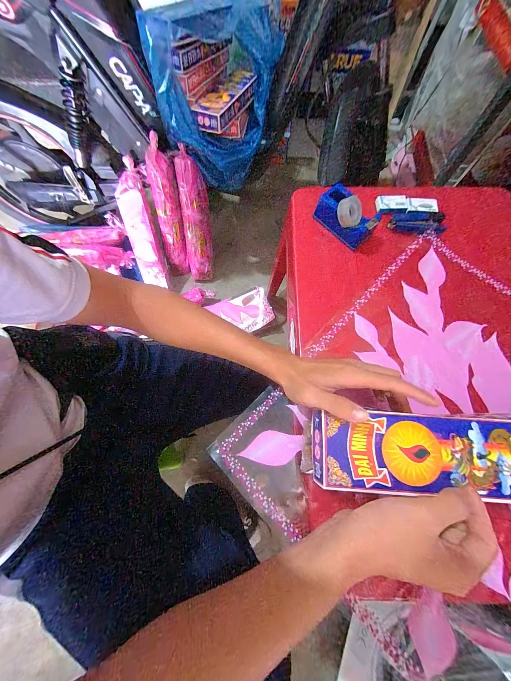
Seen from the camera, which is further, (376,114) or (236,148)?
(376,114)

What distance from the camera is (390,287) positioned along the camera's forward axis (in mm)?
404

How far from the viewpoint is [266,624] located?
8.23 inches

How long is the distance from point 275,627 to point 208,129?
0.88 metres

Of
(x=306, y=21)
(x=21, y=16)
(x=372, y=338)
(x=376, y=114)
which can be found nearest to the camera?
(x=372, y=338)

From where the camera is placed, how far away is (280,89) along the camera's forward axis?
2.287ft

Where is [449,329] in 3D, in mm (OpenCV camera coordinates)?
(309, -18, 381)

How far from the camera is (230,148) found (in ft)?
2.18

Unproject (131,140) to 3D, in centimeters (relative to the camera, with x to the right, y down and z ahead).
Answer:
(-36.4, -58.9, 70.3)

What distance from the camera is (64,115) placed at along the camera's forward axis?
2.149ft

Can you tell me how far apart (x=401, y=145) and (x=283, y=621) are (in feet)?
5.73

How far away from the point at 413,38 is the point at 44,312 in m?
1.79

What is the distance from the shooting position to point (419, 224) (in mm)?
432

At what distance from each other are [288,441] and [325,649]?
71.8cm

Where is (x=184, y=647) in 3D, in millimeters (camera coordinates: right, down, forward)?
(-64, 275, 214)

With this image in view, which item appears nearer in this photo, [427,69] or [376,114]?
[376,114]

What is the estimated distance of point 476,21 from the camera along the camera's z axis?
0.84m

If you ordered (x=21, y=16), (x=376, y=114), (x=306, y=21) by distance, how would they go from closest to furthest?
(x=21, y=16), (x=306, y=21), (x=376, y=114)

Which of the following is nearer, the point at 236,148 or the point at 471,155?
the point at 236,148

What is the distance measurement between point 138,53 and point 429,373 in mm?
919

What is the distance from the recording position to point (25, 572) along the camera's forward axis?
327 millimetres

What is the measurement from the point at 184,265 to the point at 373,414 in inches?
33.83

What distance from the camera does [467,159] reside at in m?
0.81
